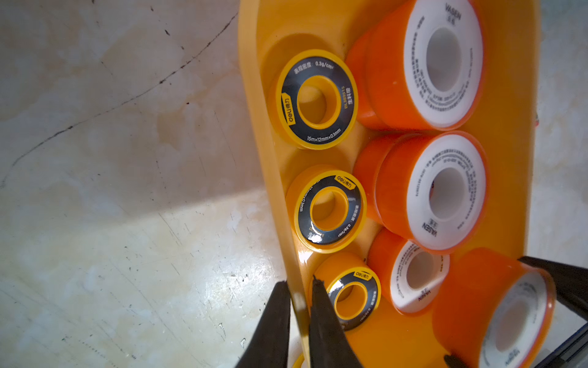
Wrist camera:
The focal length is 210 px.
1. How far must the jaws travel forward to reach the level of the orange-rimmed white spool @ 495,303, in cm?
~1.0 cm
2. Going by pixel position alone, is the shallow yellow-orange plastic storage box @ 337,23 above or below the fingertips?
Above
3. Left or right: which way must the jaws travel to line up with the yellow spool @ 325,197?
Right
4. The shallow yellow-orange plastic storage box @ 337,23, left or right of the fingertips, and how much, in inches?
Right by 1.0 in
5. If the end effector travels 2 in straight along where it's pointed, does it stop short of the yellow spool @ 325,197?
Yes
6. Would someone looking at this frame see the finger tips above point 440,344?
Yes
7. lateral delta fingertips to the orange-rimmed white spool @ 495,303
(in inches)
Right by 4.4 in
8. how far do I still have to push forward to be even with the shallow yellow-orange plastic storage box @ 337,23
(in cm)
~9.5 cm
